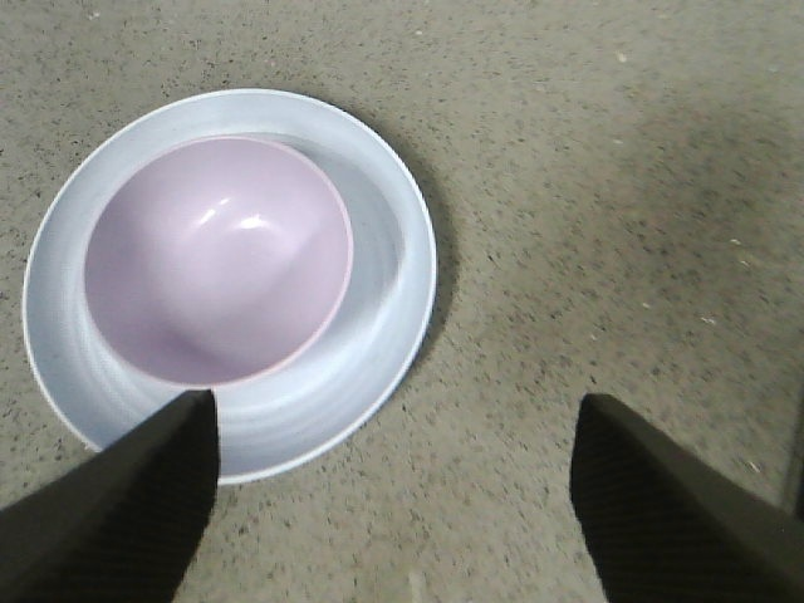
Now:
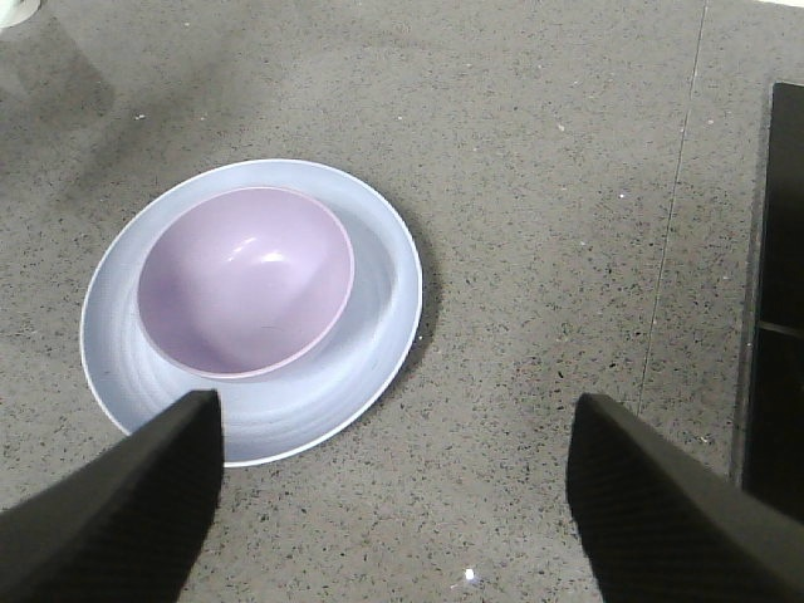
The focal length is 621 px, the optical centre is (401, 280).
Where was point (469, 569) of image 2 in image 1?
[472, 601]
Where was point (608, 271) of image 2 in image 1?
[662, 253]
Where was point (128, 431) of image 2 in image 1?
[84, 431]
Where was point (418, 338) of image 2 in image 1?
[428, 327]
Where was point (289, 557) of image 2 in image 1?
[270, 576]
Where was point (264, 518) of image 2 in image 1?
[242, 530]
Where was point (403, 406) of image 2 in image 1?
[406, 408]
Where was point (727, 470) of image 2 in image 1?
[779, 503]
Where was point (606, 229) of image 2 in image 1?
[664, 197]
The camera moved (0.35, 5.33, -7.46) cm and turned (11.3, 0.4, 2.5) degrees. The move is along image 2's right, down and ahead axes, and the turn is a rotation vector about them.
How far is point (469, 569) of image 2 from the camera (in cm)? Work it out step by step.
In image 1: (472, 601)
Lens distortion: small
Without the rotation = (472, 601) rotated by (-11.3, -0.4, -2.5) degrees = (496, 772)
Parallax in y = 772 - 569 = 203 px
Pixels from centre = 772 - 280 = 492 px
Depth = (focal length × move down - pixels from centre × move ahead) / parallax = (621 × 5.33 - 492 × (-7.46)) / 203 = (3309.93 - (-3670.32)) / 203 = 6980.25 / 203 = 34.4 cm
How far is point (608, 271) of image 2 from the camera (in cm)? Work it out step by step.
In image 1: (662, 253)
Lens distortion: small
Without the rotation = (662, 253) rotated by (-11.3, -0.4, -2.5) degrees = (661, 365)
Parallax in y = 365 - 271 = 94 px
Pixels from centre = 365 - 280 = 85 px
Depth = (focal length × move down - pixels from centre × move ahead) / parallax = (621 × 5.33 - 85 × (-7.46)) / 94 = (3309.93 - (-634.1)) / 94 = 3944.03 / 94 = 42.0 cm
